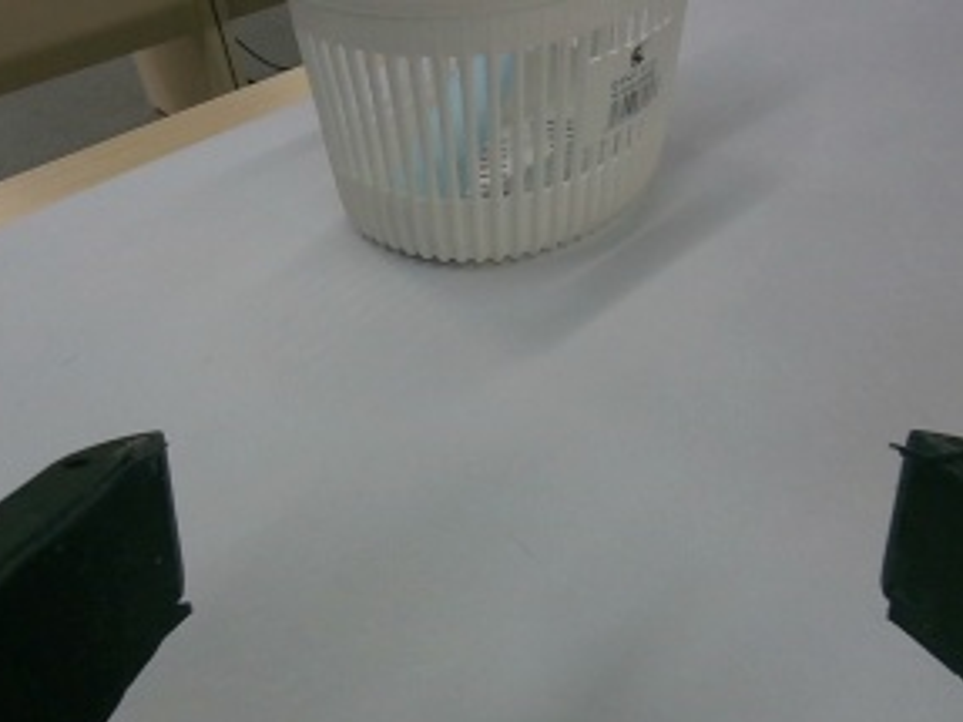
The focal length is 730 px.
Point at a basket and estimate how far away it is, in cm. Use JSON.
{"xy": [491, 129], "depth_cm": 24.3}
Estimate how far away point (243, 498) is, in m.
0.216
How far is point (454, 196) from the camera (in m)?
0.263
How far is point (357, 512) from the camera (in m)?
0.210
